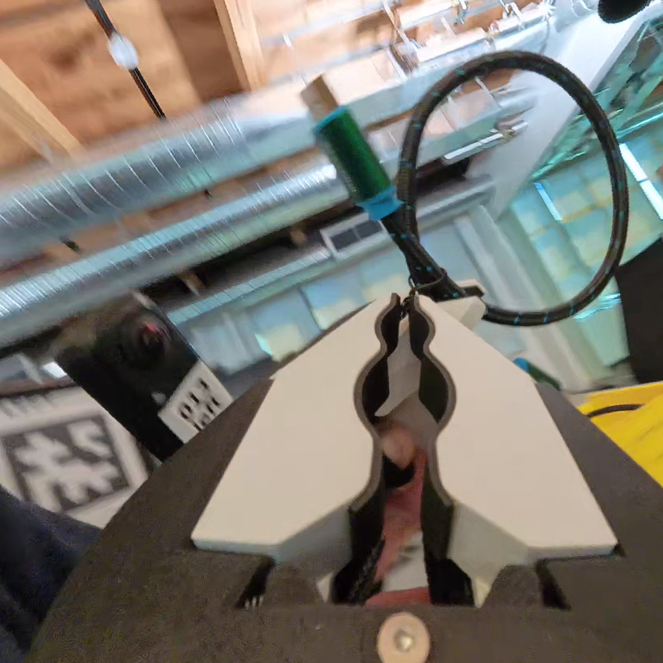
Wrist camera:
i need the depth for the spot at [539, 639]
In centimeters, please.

The spot at [539, 639] sits about 4.5 cm away.

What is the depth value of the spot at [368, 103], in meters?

Looks like 3.006 m.

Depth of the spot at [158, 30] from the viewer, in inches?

About 110.3 in.

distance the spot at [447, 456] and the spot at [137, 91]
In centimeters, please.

Roughly 361.7 cm.

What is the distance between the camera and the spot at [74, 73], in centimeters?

286.5 cm from the camera.

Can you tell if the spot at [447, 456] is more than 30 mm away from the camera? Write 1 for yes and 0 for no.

1

